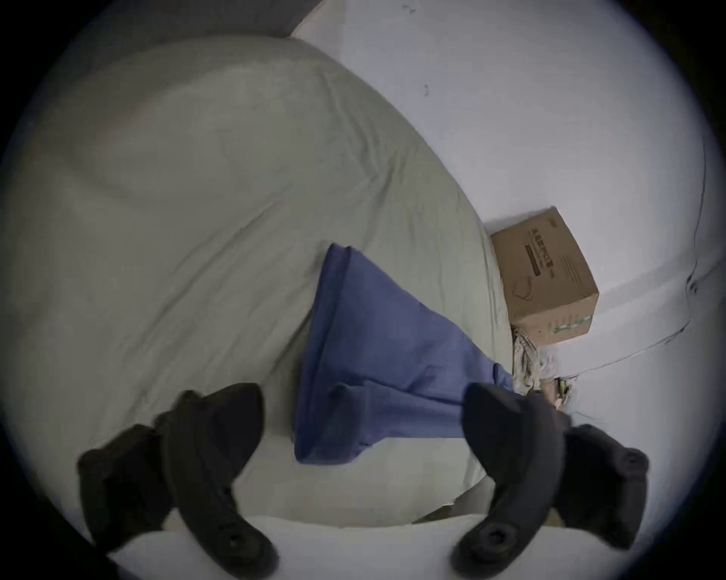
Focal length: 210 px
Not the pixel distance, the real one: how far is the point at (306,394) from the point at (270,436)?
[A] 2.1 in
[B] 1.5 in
B

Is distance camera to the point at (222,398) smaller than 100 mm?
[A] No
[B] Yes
B

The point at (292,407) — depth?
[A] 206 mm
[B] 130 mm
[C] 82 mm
B

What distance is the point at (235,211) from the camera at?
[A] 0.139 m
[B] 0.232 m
A

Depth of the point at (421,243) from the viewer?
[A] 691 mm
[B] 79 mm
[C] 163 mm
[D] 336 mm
D

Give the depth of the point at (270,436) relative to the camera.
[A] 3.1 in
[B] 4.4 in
B

